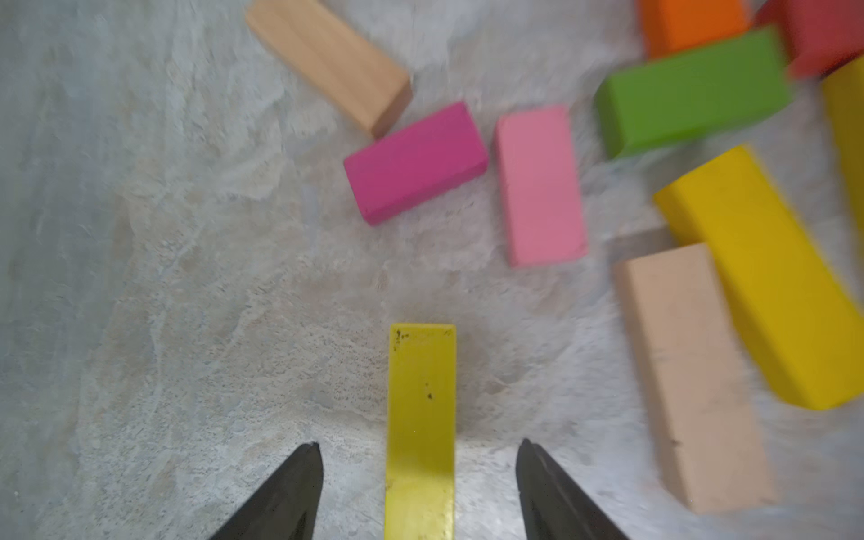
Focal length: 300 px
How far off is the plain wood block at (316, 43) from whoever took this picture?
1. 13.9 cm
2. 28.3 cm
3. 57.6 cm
1
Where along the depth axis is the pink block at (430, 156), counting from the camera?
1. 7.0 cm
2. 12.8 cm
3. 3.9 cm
2
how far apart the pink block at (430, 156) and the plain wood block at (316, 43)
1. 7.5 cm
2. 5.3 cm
1
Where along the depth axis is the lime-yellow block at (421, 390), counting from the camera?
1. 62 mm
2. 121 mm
2
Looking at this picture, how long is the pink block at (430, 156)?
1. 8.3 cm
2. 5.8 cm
2
